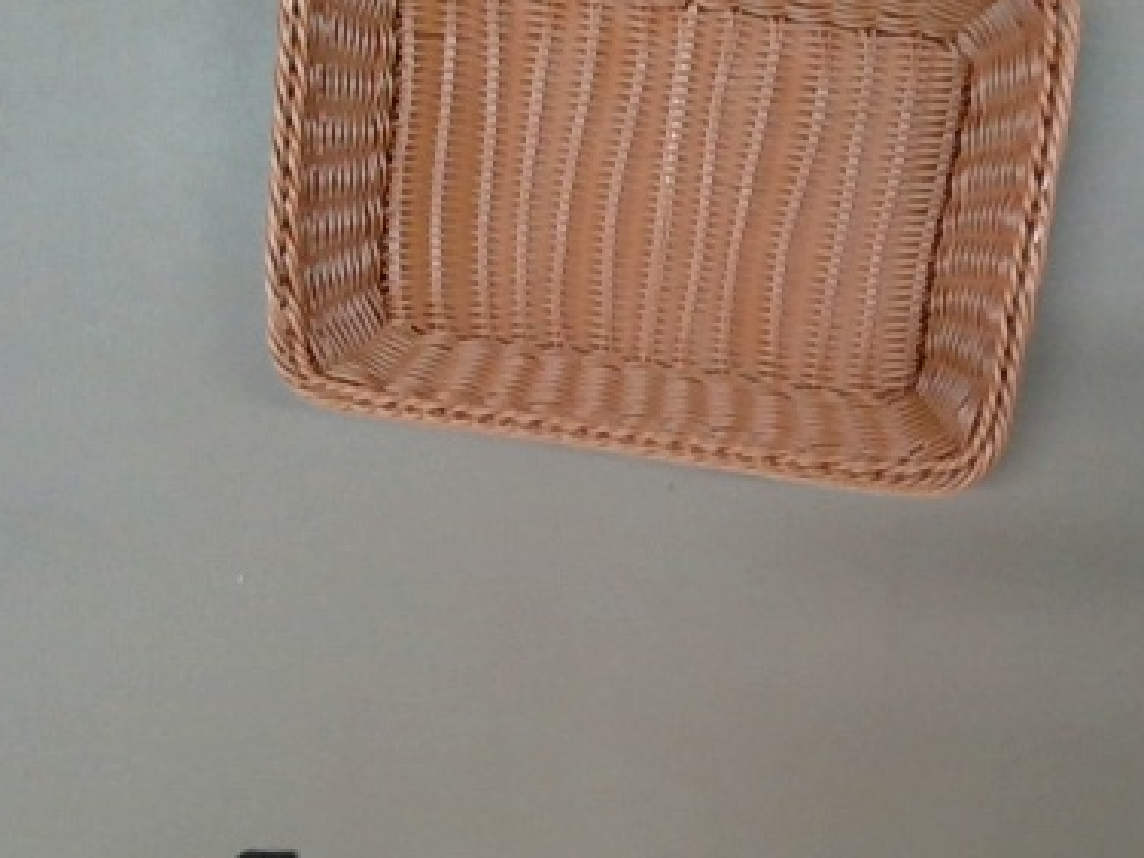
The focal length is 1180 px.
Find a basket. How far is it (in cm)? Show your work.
Position in the image: (670, 171)
Opposite edges: (277, 112), (1044, 228)
Apparent size = sqrt((1044 - 277)**2 + (228 - 112)**2) = 776 px
Physical size ~ 34.1 cm
Distance from the camera = focal length * physical size / apparent size = 1180 * 34.1 / 776 = 51.9 cm
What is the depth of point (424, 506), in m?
0.615
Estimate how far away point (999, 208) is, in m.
0.543
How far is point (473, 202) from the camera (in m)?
0.580
